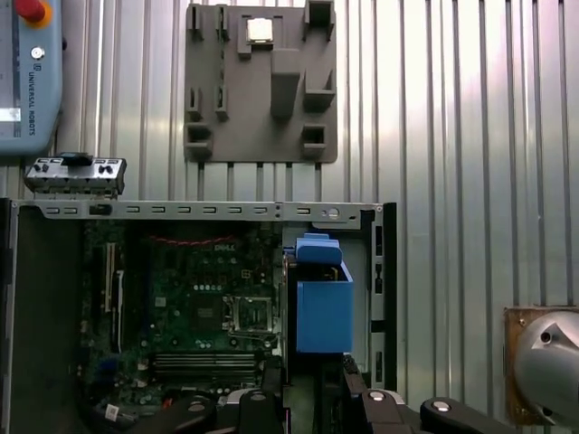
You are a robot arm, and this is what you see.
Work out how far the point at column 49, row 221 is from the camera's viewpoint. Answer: 36.7 cm
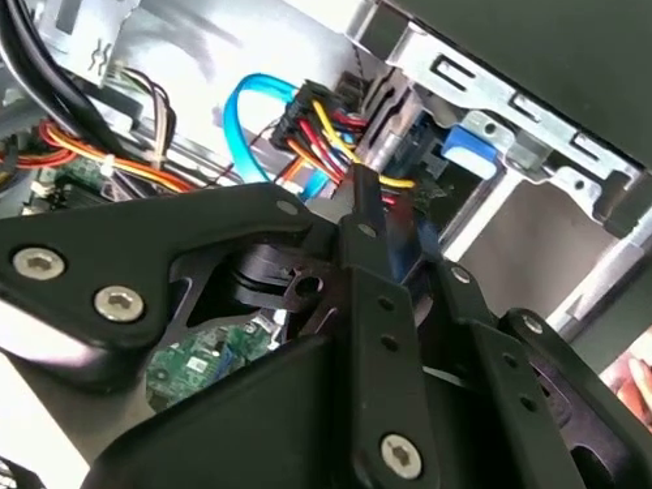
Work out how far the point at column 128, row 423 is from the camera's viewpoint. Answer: 6.9 cm
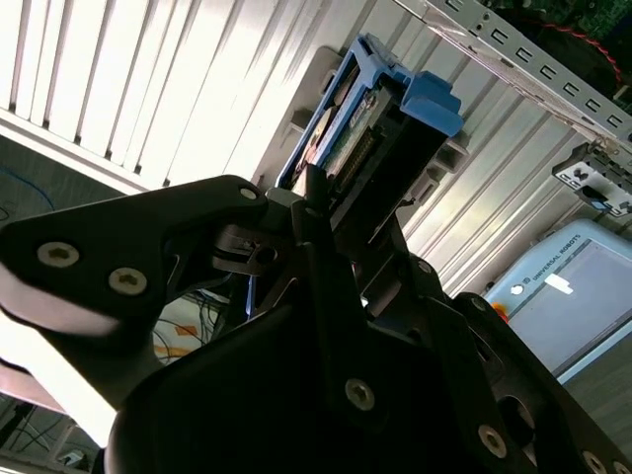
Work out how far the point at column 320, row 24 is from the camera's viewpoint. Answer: 40.9 cm
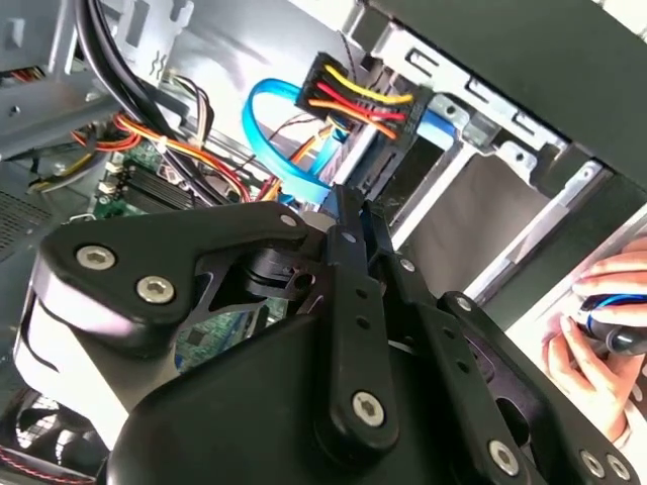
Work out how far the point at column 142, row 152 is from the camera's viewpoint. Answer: 32.2 cm
